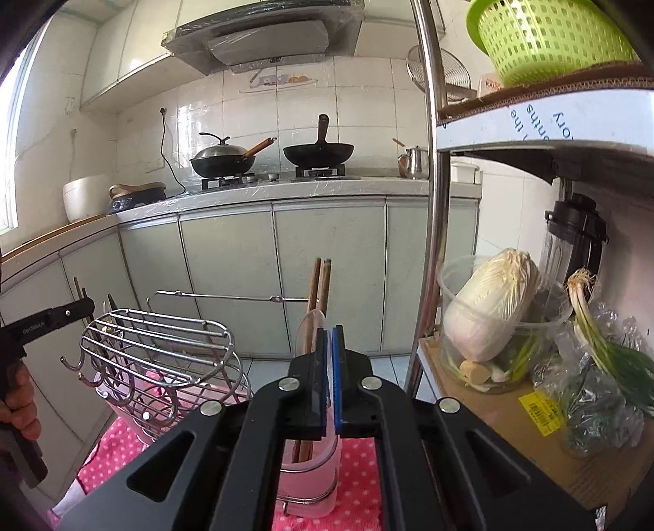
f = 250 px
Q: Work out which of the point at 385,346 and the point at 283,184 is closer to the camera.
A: The point at 283,184.
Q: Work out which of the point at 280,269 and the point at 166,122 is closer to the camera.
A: The point at 280,269.
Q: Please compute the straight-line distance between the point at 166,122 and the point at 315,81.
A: About 98.2 centimeters.
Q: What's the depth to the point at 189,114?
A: About 117.1 centimeters.
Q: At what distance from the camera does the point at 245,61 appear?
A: About 102.4 centimeters.
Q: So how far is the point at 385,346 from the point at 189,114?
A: About 172.5 centimeters.
